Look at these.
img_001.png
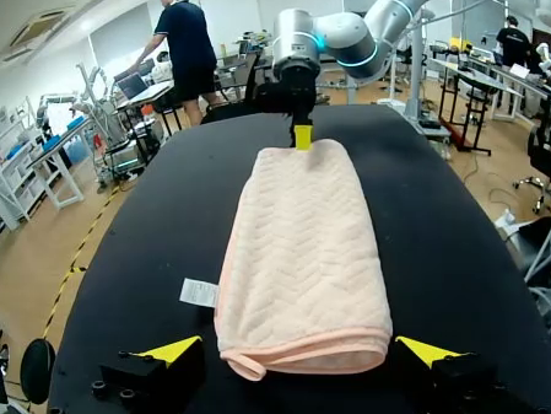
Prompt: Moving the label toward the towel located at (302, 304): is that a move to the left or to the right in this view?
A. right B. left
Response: A. right

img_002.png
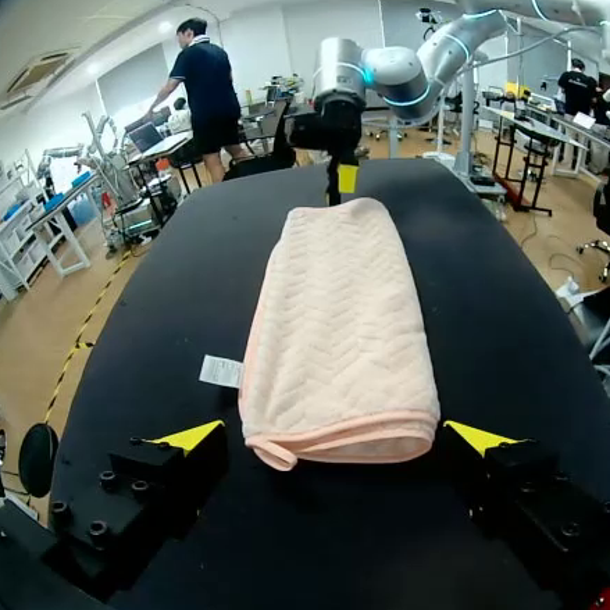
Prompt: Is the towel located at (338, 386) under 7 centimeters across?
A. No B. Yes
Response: A. No

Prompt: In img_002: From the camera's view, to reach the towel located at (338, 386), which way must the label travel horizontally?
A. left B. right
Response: B. right

